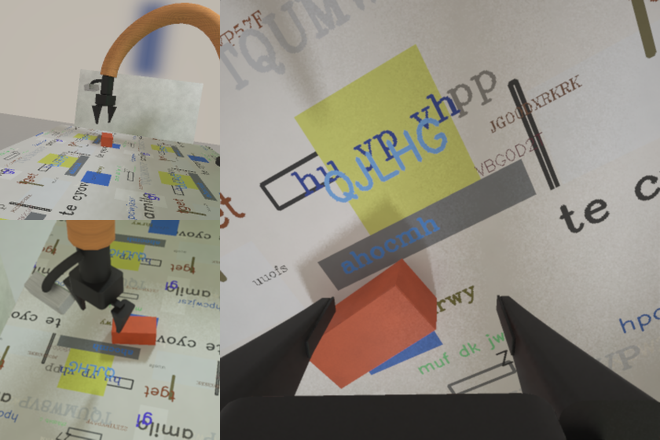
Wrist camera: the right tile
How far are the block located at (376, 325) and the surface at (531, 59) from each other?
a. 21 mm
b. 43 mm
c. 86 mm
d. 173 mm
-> d.
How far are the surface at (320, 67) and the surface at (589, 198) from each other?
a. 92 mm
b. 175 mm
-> b.
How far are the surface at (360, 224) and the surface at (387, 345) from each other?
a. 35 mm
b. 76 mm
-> b.
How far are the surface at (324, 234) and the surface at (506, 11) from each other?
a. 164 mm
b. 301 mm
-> a.
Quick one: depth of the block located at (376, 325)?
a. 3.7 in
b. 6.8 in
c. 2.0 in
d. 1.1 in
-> b.
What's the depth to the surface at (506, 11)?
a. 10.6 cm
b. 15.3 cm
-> b.
